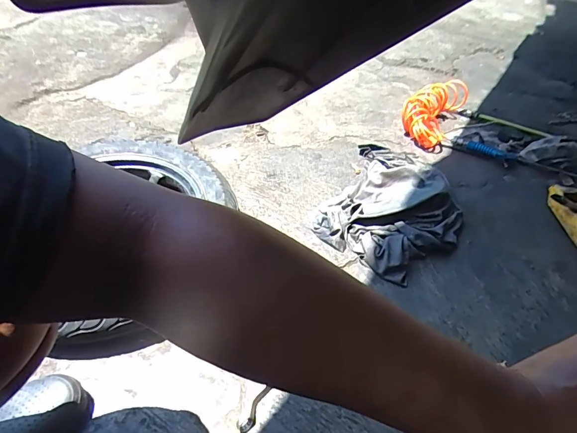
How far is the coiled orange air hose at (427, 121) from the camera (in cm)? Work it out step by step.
Opposite edges: (458, 79), (419, 147)
Real size: about 26.8 cm
Size in pixels = sqrt((458 - 419)^2 + (147 - 79)^2) = 78 px
Focal length: about 370 px
Distance = focal length * real size / size in pixels = 370 * 26.8 / 78 = 127.1 cm
